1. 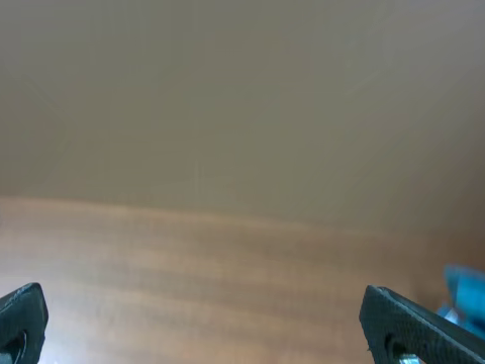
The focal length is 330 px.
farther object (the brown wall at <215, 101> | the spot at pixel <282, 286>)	the brown wall at <215, 101>
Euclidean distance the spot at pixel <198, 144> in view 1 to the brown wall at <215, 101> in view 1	86mm
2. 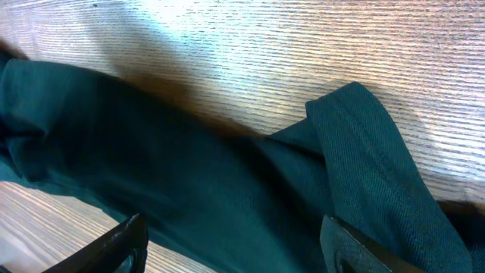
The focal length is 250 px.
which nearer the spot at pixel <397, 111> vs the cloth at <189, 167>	the spot at pixel <397, 111>
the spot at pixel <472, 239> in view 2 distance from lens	121mm
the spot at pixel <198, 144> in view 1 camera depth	597mm
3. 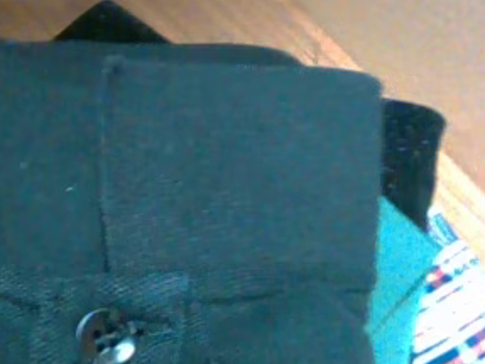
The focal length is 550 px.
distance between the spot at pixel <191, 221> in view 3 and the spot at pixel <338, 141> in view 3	56mm
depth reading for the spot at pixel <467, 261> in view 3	309mm
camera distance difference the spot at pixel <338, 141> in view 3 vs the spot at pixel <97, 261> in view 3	29mm
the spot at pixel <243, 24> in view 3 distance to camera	397mm
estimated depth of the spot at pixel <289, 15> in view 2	138mm
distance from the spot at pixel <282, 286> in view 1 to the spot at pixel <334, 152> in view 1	237mm
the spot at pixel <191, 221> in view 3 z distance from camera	164mm
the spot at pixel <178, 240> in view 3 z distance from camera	161mm
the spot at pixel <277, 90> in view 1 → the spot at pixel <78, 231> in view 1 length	452mm
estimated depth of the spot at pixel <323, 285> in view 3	168mm
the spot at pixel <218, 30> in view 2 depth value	159mm
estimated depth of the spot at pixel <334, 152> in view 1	558mm
